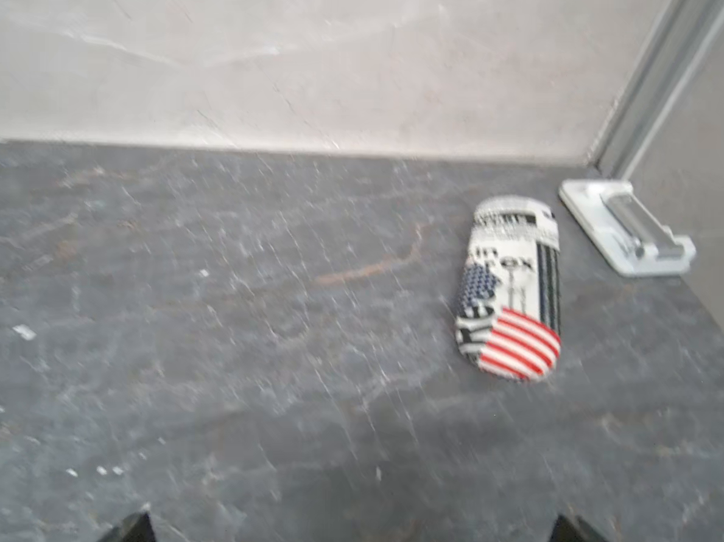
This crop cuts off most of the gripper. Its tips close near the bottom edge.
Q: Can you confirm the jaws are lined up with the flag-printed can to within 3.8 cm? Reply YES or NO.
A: NO
